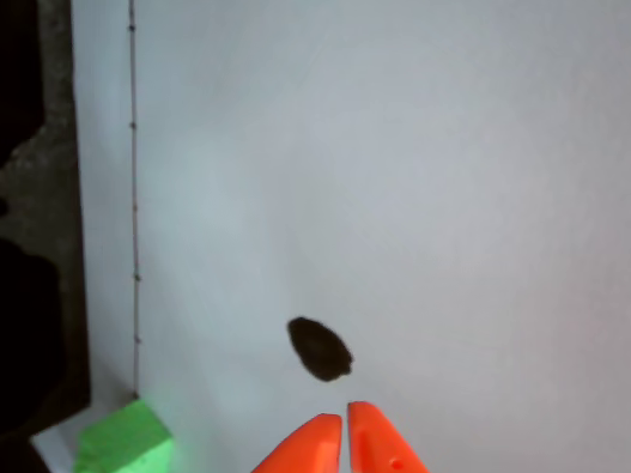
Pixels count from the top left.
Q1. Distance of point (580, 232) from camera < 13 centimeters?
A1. Yep.

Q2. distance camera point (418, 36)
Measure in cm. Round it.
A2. 10 centimeters.

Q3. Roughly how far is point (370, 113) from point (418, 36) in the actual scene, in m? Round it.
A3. 0.02 meters.

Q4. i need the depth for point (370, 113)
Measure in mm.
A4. 108 millimeters.

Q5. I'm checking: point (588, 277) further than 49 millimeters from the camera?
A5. Yep.

